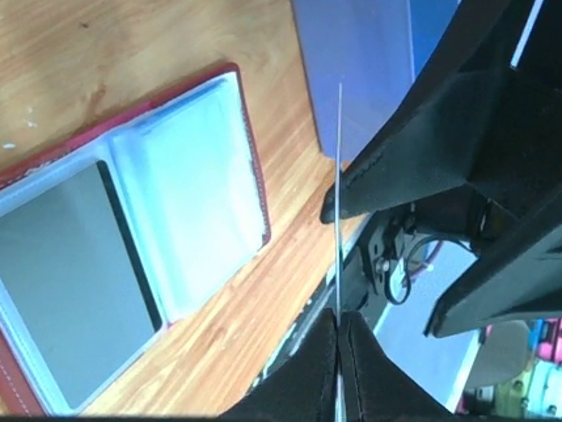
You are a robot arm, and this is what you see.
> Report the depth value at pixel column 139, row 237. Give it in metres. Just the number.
0.244
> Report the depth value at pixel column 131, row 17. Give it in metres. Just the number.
0.233
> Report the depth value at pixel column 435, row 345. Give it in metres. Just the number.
0.717
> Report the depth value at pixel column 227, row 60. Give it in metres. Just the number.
0.284
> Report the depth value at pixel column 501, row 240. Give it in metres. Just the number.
0.153
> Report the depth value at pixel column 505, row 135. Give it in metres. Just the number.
0.199
